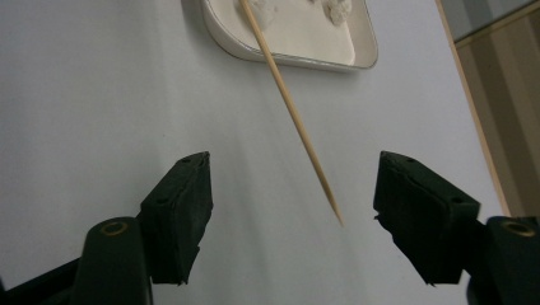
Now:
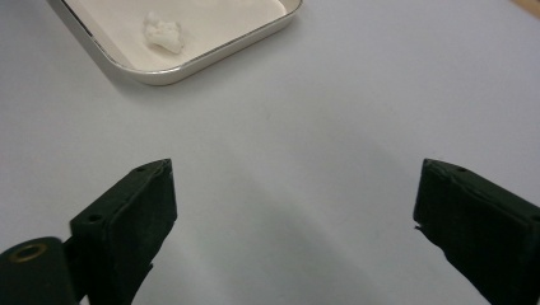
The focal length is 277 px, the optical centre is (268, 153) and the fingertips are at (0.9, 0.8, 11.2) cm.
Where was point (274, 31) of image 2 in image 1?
[338, 71]
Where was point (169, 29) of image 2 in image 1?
[268, 9]
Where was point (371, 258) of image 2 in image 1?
out of view
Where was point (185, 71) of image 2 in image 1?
[255, 57]
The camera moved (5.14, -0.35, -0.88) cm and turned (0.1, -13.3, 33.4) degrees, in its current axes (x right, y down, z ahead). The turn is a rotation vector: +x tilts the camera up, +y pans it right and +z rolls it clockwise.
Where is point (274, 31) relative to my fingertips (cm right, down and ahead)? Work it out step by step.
Match in image 1: (338, 71)
Lens distortion: small
Corrected for the turn = (338, 71) rotated by (-0.1, 13.3, -33.4) degrees = (345, 21)
Parallax in x = 345 − 274 = 71 px
Pixels from centre = 345 − 268 = 77 px
Depth = (focal length × move right − pixels from centre × move ahead) ÷ parallax = (277 × 5.14 − 77 × (-0.88)) ÷ 71 = (1423.78 − (-67.76)) ÷ 71 = 1491.54 ÷ 71 = 21.0 cm
Right of the camera = (x − centre x) × depth ÷ focal length = (274 − 268) × 21.0 ÷ 277 = 0.5 cm
Down from the camera = (y − centre y) × depth ÷ focal length = (31 − 153) × 21.0 ÷ 277 = -9.2 cm
Offset = (right, down, depth) − fingertips = (0.5, -9.2, 21.0) − (0.9, 0.8, 11.2) = (-0.4, -10.0, 9.8) cm
Between the fingers? no
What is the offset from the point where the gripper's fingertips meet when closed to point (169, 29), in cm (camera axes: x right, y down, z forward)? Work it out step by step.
Match in image 1: (268, 9)
Lens distortion: small
Corrected for the turn = (268, 9) rotated by (-0.1, 13.3, -33.4) degrees = (250, 16)
Parallax in x = 250 − 169 = 81 px
Pixels from centre = 250 − 268 = -18 px
Depth = (focal length × move right − pixels from centre × move ahead) ÷ parallax = (277 × 5.14 − (-18) × (-0.88)) ÷ 81 = (1423.78 − 15.84) ÷ 81 = 1407.94 ÷ 81 = 17.4 cm
Right of the camera = (x − centre x) × depth ÷ focal length = (169 − 268) × 17.4 ÷ 277 = -6.2 cm
Down from the camera = (y − centre y) × depth ÷ focal length = (29 − 153) × 17.4 ÷ 277 = -7.8 cm
Offset = (right, down, depth) − fingertips = (-6.2, -7.8, 17.4) − (0.9, 0.8, 11.2) = (-7.1, -8.6, 6.2) cm
Between the fingers? no
